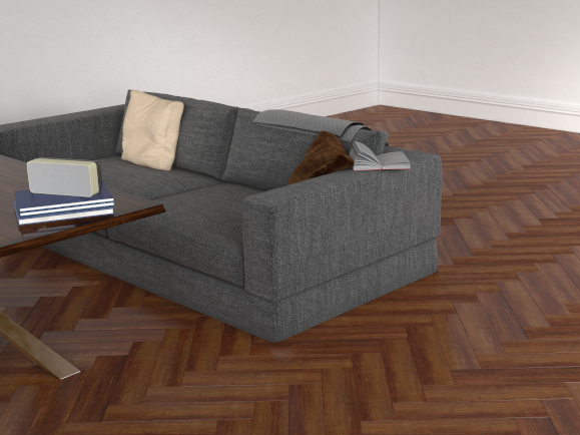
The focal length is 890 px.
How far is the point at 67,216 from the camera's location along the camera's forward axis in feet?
10.9

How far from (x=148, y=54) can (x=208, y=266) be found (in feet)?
12.2

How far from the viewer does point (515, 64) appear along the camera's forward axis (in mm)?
8395

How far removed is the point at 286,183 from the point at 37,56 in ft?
9.86

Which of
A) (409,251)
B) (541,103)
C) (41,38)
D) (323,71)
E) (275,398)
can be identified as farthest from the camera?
(323,71)

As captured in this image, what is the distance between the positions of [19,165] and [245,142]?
1.43m

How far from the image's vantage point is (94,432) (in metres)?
3.29

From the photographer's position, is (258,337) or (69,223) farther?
(258,337)

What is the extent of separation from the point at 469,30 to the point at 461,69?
39 cm

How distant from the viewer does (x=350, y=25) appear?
30.0 ft

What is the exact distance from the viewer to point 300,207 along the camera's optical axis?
12.9 feet

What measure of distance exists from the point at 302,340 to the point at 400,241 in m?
0.83

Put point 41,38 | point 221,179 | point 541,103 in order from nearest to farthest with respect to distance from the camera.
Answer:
point 221,179, point 41,38, point 541,103

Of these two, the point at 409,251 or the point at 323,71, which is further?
the point at 323,71

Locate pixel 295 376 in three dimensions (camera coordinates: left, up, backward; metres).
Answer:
(-0.02, -0.66, -3.67)

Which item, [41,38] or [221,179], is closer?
[221,179]

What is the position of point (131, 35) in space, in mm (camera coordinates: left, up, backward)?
(1293, 1485, -7314)

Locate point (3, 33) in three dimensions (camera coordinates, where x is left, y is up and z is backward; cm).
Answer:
(209, 134, -654)

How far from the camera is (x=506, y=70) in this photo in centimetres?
848

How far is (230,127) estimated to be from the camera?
5.32 metres

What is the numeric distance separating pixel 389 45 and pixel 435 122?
4.03 feet

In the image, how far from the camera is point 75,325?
4232 mm

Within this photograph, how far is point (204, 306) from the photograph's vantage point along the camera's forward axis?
4295 millimetres
